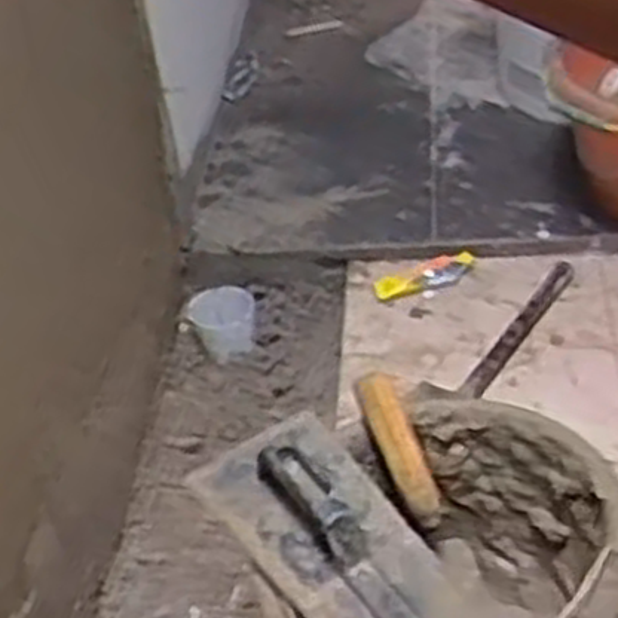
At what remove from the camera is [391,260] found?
1.41m

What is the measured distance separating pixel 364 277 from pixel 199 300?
19.3 centimetres

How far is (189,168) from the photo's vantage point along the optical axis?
152.5cm

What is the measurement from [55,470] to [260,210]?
1.789ft

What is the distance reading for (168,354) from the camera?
135.4 centimetres

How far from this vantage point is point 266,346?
138.3cm

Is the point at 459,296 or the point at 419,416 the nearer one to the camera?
the point at 419,416

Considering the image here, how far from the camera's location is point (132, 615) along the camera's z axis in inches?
44.88

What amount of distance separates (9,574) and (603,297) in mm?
724

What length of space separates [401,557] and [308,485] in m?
0.08

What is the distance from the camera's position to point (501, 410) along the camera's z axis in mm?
954

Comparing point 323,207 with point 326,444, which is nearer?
point 326,444

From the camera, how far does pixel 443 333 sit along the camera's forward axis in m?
1.31

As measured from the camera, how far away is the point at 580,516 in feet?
3.01

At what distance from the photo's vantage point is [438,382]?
1258 millimetres

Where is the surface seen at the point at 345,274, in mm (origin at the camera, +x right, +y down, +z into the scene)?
(44, -42, 1418)

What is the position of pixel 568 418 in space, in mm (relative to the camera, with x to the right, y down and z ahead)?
(262, 111, 1187)

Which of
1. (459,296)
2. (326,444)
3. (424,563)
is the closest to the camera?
(424,563)

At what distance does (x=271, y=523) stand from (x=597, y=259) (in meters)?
0.66

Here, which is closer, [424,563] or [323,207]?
[424,563]

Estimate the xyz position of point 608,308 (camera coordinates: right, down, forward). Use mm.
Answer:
(338, -1, 1318)

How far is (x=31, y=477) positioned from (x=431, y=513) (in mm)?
317

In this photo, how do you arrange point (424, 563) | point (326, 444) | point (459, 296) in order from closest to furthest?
point (424, 563), point (326, 444), point (459, 296)
